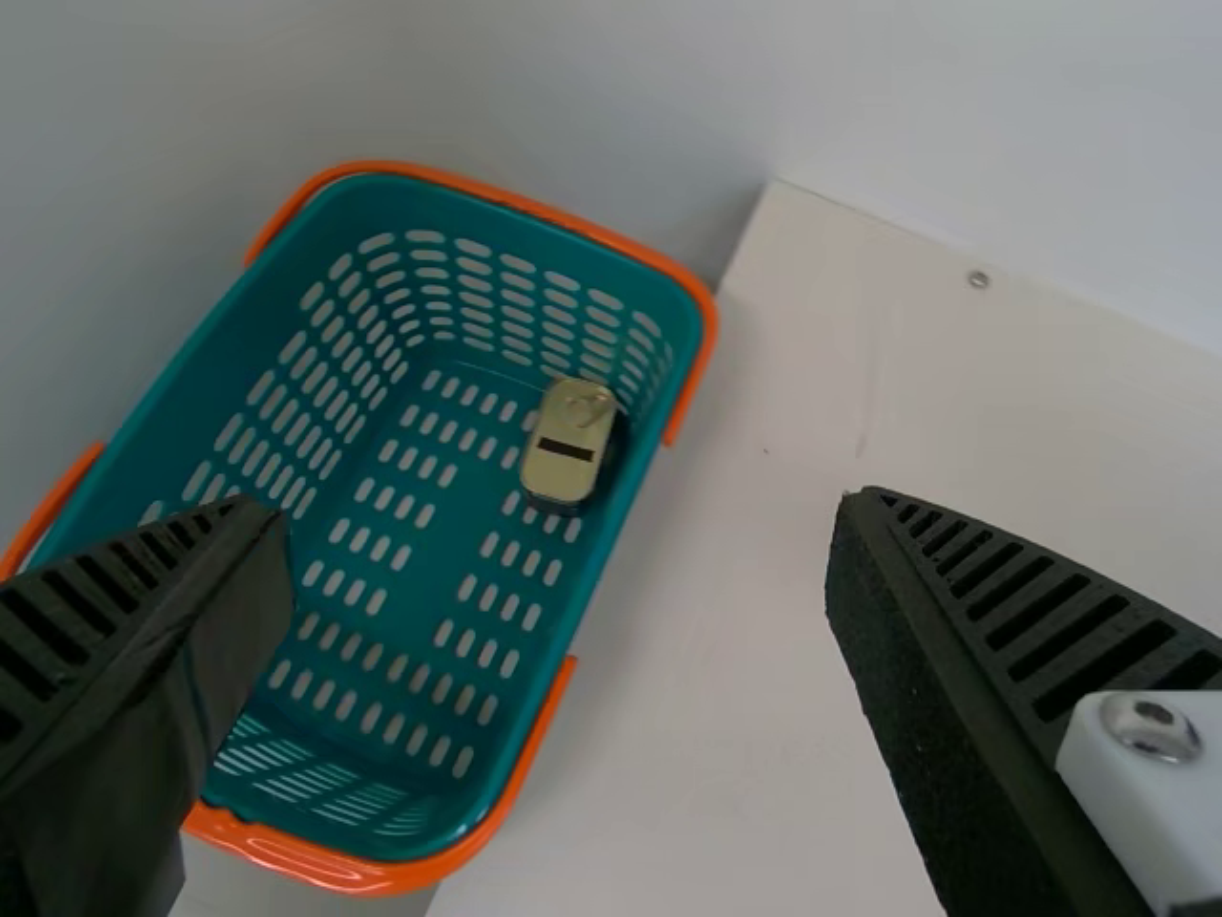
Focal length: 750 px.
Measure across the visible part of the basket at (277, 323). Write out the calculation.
Physical size ≈ 24.9 cm
Opposite edges: (130, 414), (583, 612)
Size in the image = √((583 − 130)² + (612 − 414)²) = 494 px
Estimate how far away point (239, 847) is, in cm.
29.8
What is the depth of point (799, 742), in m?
0.406
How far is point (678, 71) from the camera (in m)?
0.525
